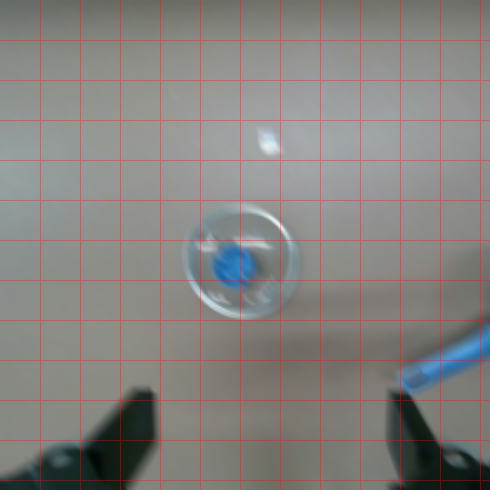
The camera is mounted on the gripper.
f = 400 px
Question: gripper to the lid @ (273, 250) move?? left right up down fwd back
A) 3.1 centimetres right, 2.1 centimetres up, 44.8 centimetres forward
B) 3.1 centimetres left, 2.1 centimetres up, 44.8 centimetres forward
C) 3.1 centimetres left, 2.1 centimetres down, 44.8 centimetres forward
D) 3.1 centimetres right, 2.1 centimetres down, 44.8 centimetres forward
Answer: B

